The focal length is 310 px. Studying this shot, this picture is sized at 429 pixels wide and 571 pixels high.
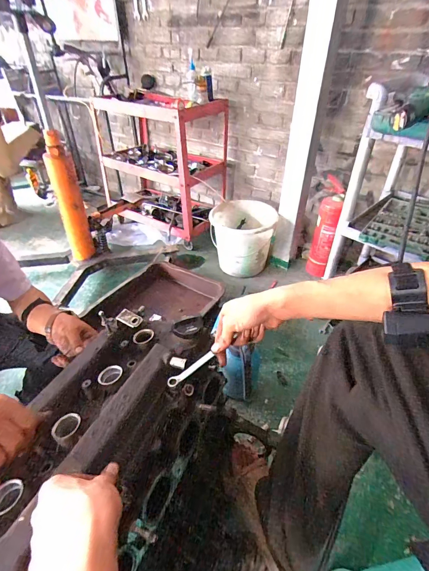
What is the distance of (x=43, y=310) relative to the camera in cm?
67.3

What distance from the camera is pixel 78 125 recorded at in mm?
2075

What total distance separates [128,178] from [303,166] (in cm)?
140.8

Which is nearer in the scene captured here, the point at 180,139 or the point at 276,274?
the point at 180,139

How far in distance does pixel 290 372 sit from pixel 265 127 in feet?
4.25

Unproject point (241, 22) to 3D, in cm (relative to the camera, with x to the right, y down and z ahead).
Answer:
(13.0, -125.7, 145.9)

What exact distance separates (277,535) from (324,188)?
1533 mm

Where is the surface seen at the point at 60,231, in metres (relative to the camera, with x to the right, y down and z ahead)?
(-0.997, -0.348, 1.980)

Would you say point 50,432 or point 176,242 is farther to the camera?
point 176,242

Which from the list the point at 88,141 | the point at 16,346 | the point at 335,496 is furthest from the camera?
the point at 88,141

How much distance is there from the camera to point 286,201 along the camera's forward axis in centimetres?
190.6

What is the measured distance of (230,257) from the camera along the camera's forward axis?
5.164 ft

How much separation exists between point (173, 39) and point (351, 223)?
135.6 centimetres

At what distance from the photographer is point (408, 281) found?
35.5 cm

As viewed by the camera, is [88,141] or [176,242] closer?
[176,242]

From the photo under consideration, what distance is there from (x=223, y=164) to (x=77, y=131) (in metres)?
1.13

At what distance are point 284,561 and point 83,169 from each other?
2806 mm

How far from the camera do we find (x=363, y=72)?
53.67 inches

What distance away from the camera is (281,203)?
1896 mm

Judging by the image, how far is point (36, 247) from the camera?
6.079 feet

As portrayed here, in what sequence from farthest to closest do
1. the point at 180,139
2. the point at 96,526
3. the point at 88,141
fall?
the point at 88,141 > the point at 180,139 > the point at 96,526

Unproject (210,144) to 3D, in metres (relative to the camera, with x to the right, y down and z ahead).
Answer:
(-0.027, -0.857, 1.854)

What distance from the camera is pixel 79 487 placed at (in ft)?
0.87
